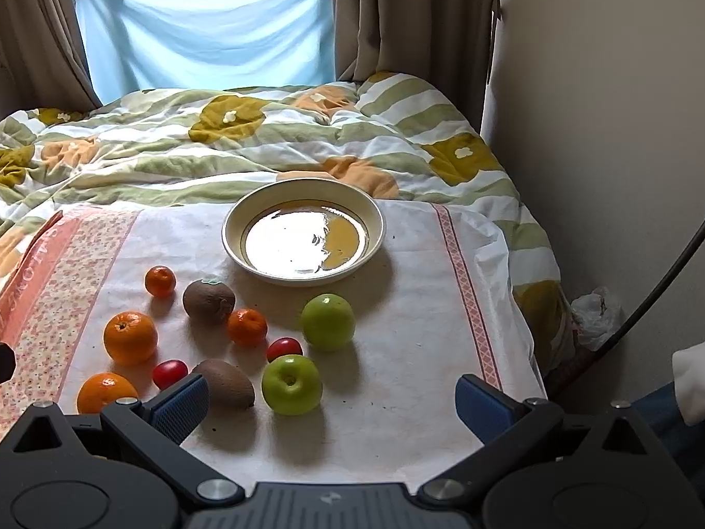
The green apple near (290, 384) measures 51 millimetres across.
